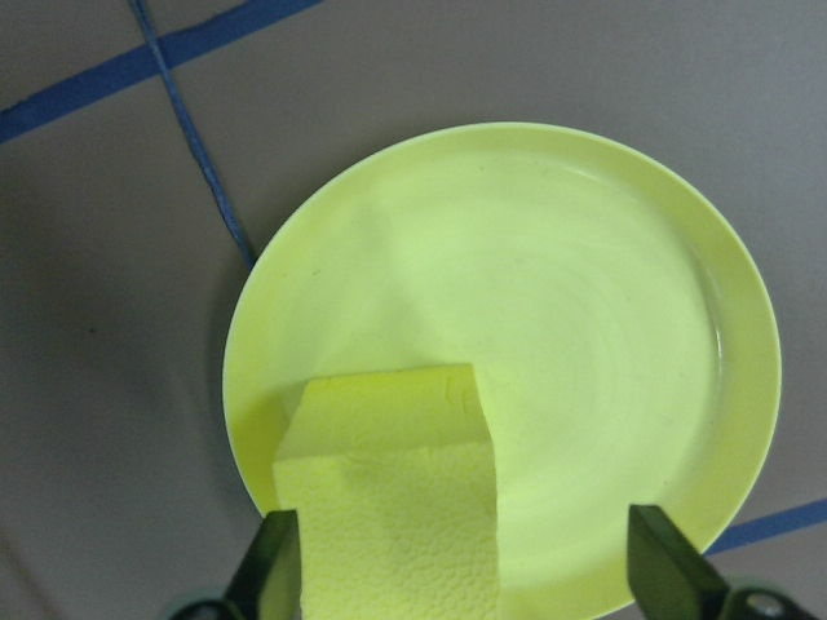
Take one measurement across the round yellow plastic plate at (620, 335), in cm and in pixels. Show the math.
Physical size: about 20.4 cm
Opposite edges: (266, 250), (759, 468)
Size in the image = sqrt((759 - 266)^2 + (468 - 250)^2) = 539 px
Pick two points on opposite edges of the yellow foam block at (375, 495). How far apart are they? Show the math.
Physical size: about 6.5 cm
Opposite edges: (278, 499), (495, 492)
Size in the image = sqrt((495 - 278)^2 + (499 - 492)^2) = 217 px
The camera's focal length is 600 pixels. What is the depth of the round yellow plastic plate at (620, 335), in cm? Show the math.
Depth = focal length * physical size / size in the image = 600 * 20.4 / 539 = 22.7 cm
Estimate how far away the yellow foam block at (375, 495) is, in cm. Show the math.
Depth = focal length * physical size / size in the image = 600 * 6.5 / 217 = 18.0 cm
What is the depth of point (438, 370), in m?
0.229
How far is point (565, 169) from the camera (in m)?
0.210
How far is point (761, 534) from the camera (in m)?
0.258
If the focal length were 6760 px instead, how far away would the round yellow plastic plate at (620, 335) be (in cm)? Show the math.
Depth = focal length * physical size / size in the image = 6760 * 20.4 / 539 = 255.9 cm
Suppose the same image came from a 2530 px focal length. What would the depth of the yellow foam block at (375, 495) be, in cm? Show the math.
Depth = focal length * physical size / size in the image = 2530 * 6.5 / 217 = 75.8 cm
